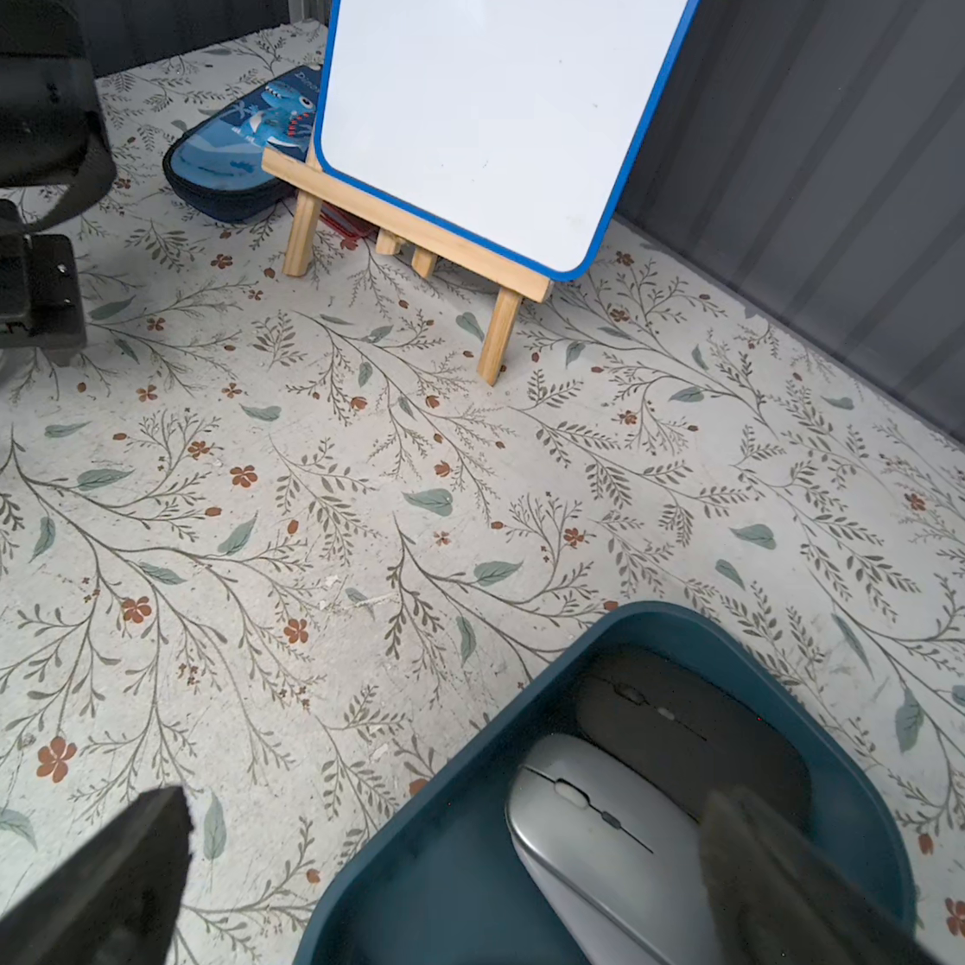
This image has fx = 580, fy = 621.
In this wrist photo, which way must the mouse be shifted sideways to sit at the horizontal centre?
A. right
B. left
B.
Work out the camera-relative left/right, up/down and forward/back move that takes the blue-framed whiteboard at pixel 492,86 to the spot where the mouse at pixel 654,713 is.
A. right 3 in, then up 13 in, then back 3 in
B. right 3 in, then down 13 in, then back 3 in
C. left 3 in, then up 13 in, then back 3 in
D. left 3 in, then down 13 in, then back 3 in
B.
